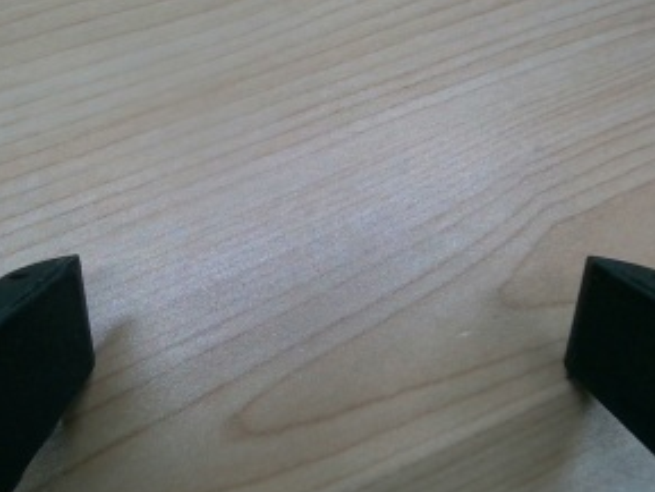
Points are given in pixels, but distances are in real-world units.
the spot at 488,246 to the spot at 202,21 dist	98 mm
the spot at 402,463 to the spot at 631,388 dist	39 mm
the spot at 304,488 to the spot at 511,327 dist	52 mm
